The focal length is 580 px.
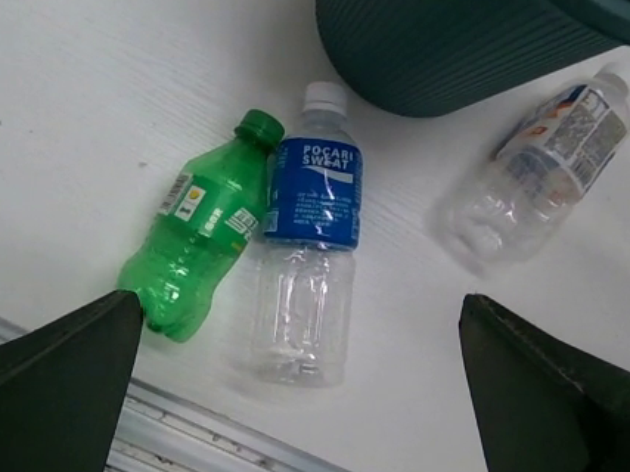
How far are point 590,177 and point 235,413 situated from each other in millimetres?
321

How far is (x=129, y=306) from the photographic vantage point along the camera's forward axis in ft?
0.468

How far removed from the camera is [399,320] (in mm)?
453

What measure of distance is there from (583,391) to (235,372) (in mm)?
354

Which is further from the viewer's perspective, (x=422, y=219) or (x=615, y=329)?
(x=615, y=329)

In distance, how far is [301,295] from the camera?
0.422 m

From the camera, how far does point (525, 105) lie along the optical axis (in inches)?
19.68

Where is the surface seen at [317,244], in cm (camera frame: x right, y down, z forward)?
(0.2, 0.5, 38.2)

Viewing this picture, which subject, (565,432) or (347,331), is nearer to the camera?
(565,432)

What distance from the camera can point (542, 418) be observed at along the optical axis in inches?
3.74

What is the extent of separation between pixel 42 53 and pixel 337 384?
12.27 inches

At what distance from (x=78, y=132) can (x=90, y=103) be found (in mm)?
21

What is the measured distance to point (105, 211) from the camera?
1.307 ft

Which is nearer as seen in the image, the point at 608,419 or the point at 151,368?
the point at 608,419

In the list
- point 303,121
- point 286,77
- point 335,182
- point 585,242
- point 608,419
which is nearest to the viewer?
point 608,419

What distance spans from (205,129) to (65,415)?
33.5 cm

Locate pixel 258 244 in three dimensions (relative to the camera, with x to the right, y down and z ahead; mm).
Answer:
(-41, 6, 426)

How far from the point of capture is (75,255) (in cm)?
39.1

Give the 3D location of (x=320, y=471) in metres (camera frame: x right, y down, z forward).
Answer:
(0.004, 0.174, 0.427)

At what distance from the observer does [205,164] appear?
0.372 metres

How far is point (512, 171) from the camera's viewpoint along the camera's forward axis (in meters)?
0.449

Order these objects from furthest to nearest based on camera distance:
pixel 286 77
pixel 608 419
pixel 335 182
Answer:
1. pixel 286 77
2. pixel 335 182
3. pixel 608 419

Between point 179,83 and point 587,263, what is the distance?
37.4 centimetres
